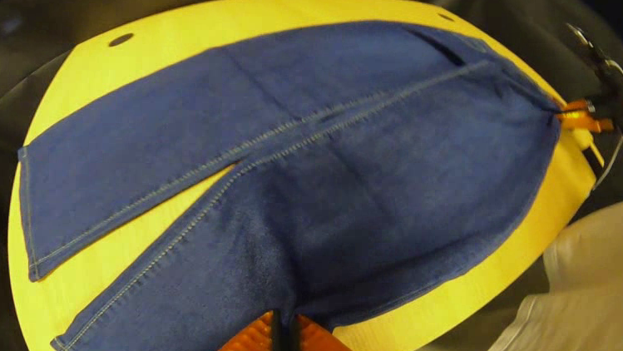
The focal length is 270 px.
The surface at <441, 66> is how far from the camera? ~0.327 meters
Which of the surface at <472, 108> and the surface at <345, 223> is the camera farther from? The surface at <472, 108>
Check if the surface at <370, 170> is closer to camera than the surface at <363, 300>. No
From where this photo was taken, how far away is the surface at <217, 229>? ~0.166 meters
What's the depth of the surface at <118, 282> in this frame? ~0.136 meters
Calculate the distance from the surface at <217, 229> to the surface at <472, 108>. ~0.311 meters
